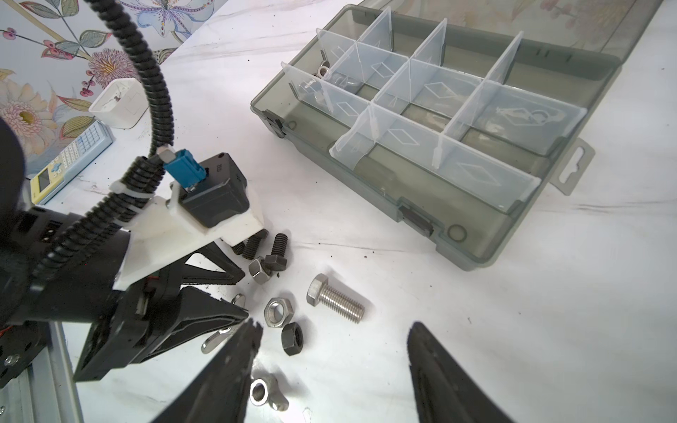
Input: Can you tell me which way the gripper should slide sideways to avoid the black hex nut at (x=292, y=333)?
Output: right
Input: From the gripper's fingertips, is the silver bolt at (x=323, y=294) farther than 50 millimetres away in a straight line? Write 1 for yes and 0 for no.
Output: 1
